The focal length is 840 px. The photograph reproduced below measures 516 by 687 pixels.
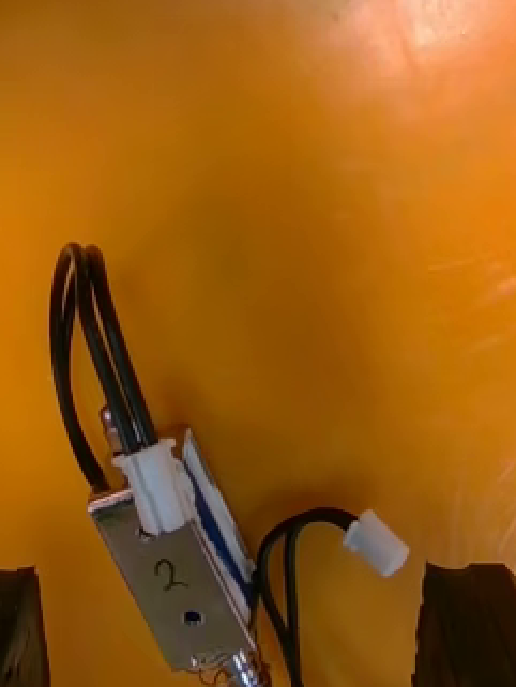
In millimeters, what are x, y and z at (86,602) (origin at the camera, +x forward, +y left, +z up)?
(145, 28, -41)

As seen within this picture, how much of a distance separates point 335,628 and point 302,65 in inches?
3.52

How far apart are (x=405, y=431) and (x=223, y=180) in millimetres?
47

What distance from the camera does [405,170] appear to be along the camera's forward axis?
0.120 m

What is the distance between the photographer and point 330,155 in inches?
4.70

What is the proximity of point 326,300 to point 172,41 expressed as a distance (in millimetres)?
44

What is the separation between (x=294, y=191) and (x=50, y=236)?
0.122ft

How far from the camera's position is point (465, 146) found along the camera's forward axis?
0.388ft

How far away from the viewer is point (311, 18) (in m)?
0.113

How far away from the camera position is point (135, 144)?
0.393 feet

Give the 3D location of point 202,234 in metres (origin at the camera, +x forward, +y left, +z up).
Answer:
(0.124, 0.008, 0.016)

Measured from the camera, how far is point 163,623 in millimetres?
128

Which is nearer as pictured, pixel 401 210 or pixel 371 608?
pixel 401 210

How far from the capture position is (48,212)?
123mm

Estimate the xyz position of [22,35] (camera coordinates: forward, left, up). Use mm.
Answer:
(115, 34, 44)

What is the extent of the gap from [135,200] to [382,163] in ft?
0.119

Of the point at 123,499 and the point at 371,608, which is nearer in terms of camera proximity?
the point at 123,499

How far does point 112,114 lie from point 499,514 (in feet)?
0.279

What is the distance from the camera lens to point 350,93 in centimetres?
11.6

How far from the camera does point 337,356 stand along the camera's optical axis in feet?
0.425
